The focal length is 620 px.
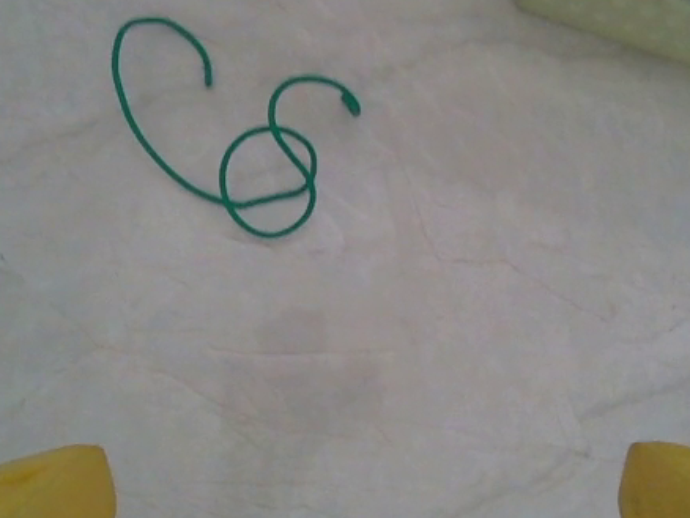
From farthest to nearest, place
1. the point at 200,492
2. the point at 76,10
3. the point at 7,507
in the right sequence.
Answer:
1. the point at 76,10
2. the point at 200,492
3. the point at 7,507

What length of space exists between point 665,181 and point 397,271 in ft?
0.500

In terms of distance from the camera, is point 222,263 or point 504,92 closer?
point 222,263

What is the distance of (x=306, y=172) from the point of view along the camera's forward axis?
303 millimetres

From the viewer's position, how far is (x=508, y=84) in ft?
1.048

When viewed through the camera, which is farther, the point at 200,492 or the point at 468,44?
the point at 468,44

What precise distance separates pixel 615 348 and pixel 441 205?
0.372 ft

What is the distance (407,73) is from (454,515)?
219mm

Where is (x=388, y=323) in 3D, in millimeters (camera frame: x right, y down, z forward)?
(21, 31, 300)

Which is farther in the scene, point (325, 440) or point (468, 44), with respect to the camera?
point (468, 44)

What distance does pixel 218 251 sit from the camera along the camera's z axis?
29.7 cm

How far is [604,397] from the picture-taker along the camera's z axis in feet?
1.000

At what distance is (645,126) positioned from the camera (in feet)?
1.060

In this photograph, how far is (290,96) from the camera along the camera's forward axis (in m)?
0.309

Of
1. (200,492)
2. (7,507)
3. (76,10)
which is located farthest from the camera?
(76,10)

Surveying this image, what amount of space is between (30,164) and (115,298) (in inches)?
3.00

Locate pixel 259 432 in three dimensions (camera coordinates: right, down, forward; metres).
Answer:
(-0.040, 0.080, 0.289)

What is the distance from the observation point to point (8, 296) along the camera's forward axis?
0.287 metres

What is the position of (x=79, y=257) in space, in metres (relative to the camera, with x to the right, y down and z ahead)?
(-0.124, -0.001, 0.292)

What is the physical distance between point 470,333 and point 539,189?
0.082 metres

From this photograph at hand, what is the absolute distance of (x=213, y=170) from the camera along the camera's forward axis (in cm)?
30.1

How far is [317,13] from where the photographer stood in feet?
1.034

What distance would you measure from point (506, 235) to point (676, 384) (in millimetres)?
115
